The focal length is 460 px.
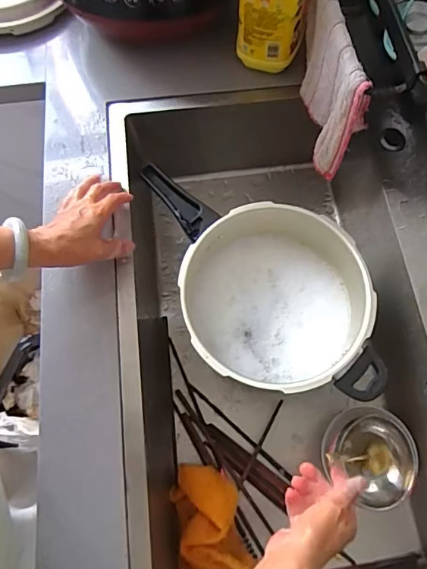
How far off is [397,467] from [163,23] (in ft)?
2.27

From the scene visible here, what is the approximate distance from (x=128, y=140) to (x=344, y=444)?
1.794 feet

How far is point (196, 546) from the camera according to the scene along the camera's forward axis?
24.87 inches

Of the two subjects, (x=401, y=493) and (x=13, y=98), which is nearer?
(x=401, y=493)

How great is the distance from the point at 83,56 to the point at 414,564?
90.8cm

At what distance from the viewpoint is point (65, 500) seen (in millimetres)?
544

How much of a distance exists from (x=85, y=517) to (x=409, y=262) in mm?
489

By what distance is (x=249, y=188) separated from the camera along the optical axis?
2.755 ft

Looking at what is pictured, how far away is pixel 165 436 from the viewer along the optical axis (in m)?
0.72

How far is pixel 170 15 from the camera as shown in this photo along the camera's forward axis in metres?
0.60

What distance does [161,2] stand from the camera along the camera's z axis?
1.930ft

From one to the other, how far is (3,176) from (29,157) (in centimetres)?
7.8

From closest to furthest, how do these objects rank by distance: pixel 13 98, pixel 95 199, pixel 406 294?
1. pixel 95 199
2. pixel 406 294
3. pixel 13 98

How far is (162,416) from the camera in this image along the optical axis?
0.73m

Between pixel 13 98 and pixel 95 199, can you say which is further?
pixel 13 98

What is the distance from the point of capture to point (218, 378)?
74.8cm

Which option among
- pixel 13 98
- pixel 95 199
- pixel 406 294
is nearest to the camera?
pixel 95 199

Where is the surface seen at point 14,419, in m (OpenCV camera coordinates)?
(-0.255, 0.170, 0.632)

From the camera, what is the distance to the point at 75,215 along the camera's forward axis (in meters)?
0.54

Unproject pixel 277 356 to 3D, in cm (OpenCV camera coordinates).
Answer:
(9.8, 10.2, 68.8)

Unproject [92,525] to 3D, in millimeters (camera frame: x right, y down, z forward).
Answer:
(-127, 253, 529)

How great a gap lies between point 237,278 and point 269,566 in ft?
1.27
